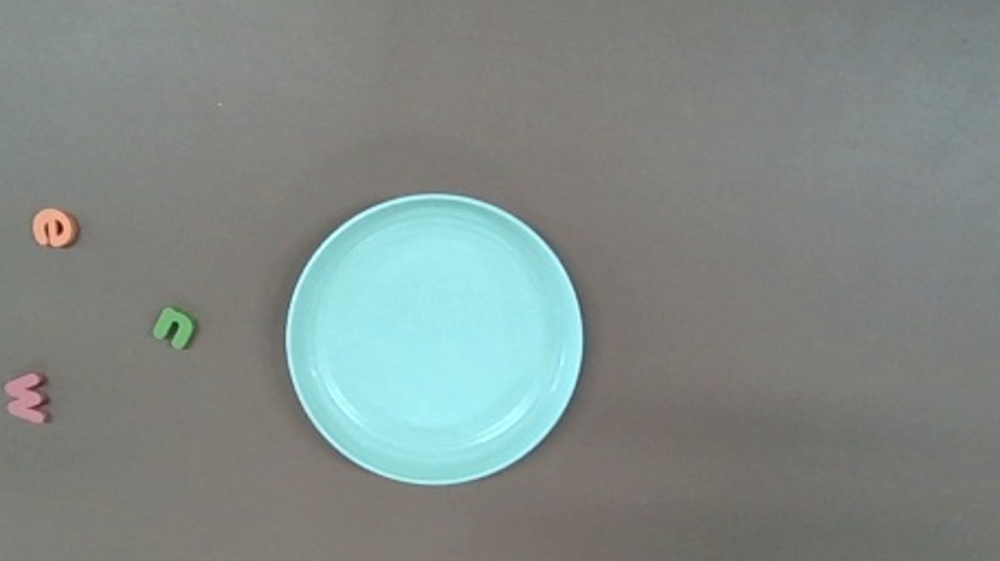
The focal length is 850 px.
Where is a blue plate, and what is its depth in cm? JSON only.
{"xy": [436, 331], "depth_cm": 58.6}
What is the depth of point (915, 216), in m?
0.58
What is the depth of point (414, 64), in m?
0.55
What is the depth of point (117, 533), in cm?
62.4
